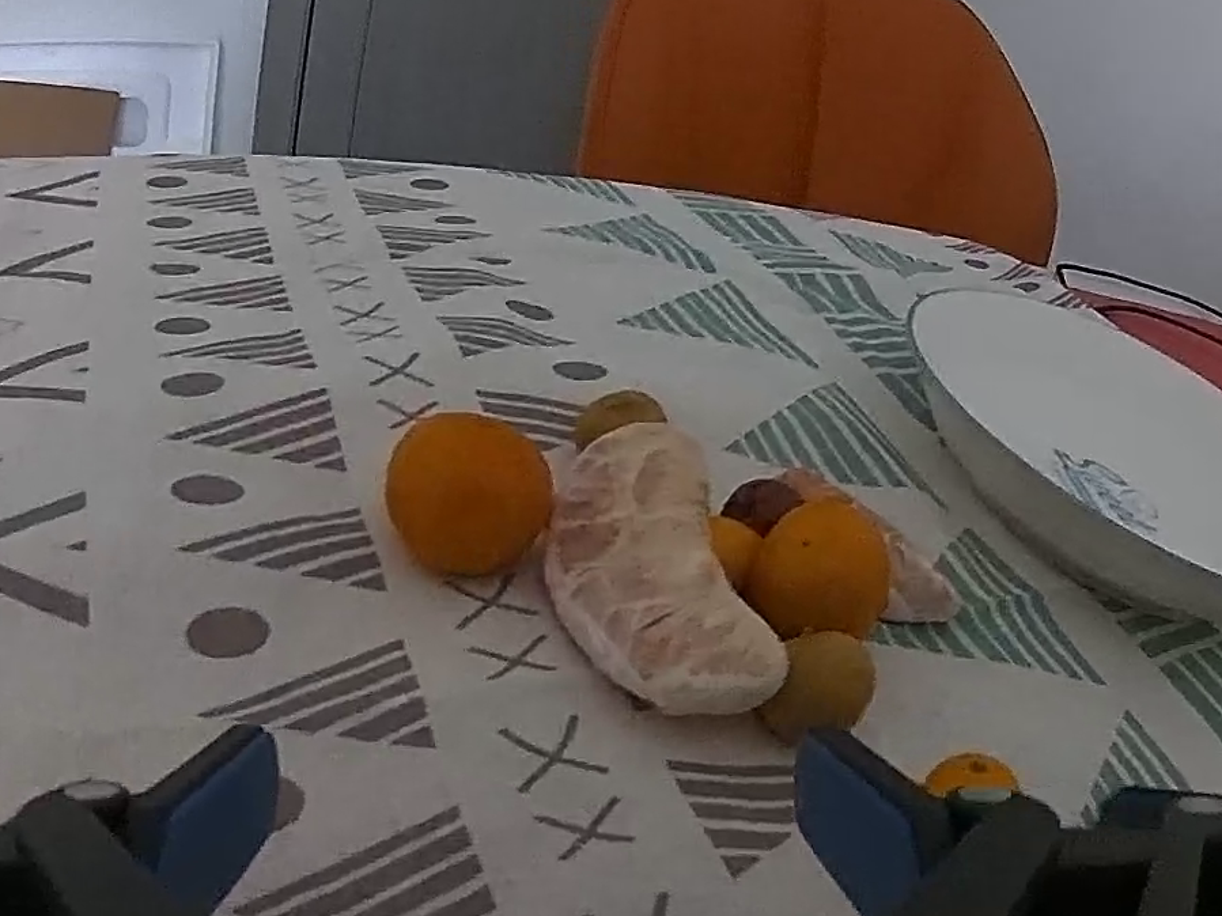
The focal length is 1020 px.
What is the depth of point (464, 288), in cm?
37.5
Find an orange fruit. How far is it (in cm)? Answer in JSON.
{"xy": [465, 480], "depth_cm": 23.4}
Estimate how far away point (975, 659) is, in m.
0.261
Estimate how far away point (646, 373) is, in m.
0.345
